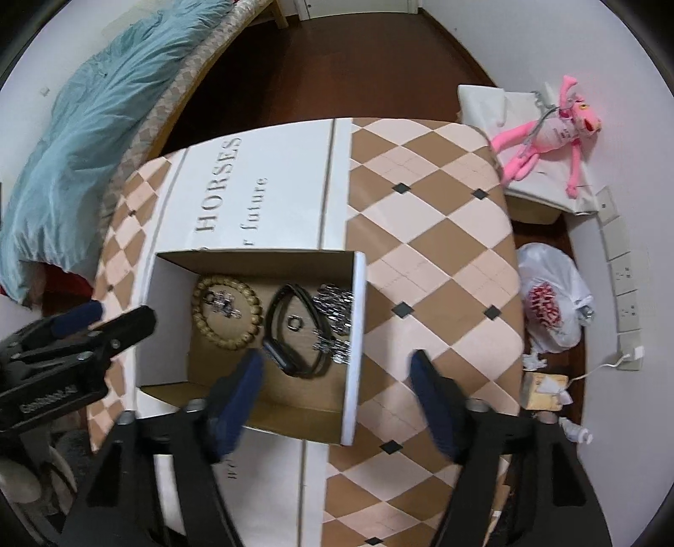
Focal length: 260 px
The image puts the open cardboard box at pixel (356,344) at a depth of 14.5 centimetres.
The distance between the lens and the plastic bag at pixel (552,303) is 41.5 centimetres.
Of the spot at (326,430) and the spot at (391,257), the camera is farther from the spot at (391,257).
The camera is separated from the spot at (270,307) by 21.4 centimetres.
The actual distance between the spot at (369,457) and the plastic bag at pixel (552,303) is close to 50.7 centimetres.
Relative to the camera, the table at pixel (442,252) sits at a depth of 22.0 centimetres.
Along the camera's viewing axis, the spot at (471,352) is 19.7 centimetres out.
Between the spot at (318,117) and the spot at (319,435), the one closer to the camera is the spot at (319,435).
